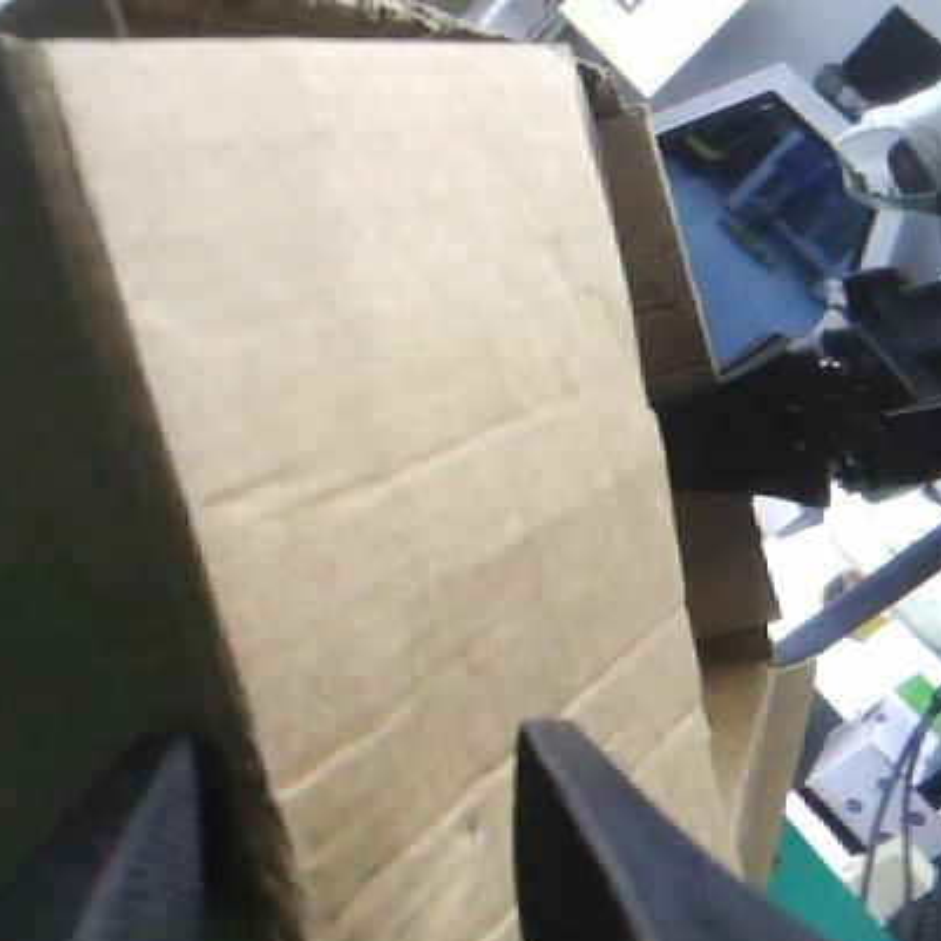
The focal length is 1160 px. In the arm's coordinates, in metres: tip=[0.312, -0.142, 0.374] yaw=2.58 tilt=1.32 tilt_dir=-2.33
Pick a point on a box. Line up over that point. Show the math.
Box: at (247, 357)
Where the gripper would land: (325, 839)
Gap right in the picture ≈ -0.031 m
Gap up in the picture ≈ 0.032 m
Picture right, in the arm's axes = (cos(yaw), sin(yaw)) = (cos(2.58), sin(2.58)) = (-0.846, 0.533)
Picture up, in the arm's axes = (-sin(yaw), cos(yaw)) = (-0.533, -0.846)
Move = gap right * picture right + gap up * picture up = -0.031 * (-0.846, 0.533) + 0.032 * (-0.533, -0.846) = (0.009, -0.044) m
New position = tip + move = (0.312, -0.142) + (0.009, -0.044) = (0.321, -0.186) m
Distance to move = sqrt(0.009^2 + (-0.044)^2) = 0.045 m
Lined up already (within 0.02 m)? 0.045 >= 0.02, so no
